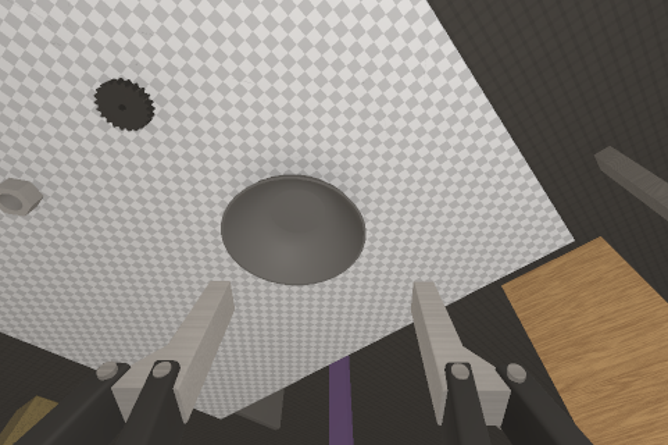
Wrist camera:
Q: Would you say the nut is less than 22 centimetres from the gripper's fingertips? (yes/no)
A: no
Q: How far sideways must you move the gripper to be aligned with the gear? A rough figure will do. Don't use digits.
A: left: twenty-two centimetres
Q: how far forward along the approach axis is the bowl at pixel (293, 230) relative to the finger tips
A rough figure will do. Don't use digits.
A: twenty-nine centimetres
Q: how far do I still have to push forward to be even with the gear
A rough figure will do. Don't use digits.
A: twenty-four centimetres
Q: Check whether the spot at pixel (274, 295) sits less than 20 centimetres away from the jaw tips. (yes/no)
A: no
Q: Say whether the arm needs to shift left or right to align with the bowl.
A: left
